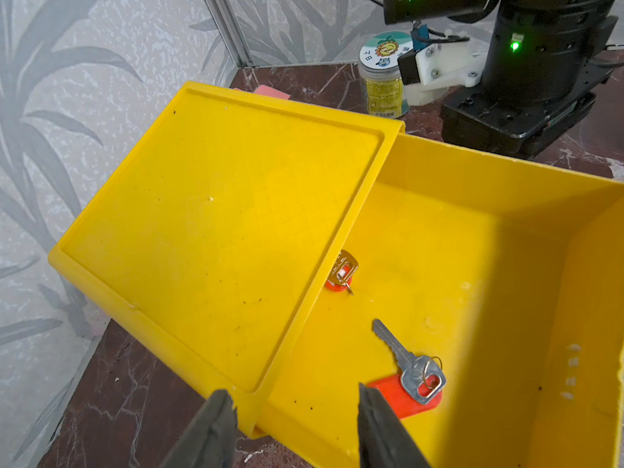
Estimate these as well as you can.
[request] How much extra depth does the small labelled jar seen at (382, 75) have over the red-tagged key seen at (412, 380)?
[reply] approximately 237 mm
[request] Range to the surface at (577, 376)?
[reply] approximately 156 mm
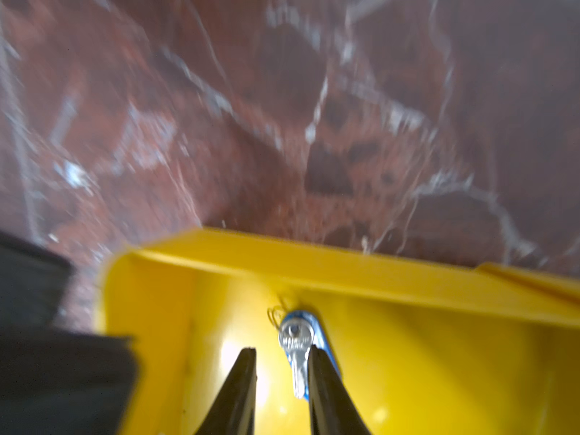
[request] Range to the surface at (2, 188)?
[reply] approximately 117 mm
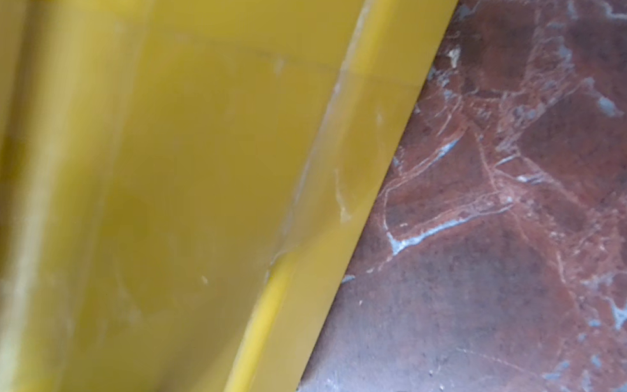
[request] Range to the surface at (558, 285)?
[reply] approximately 162 mm
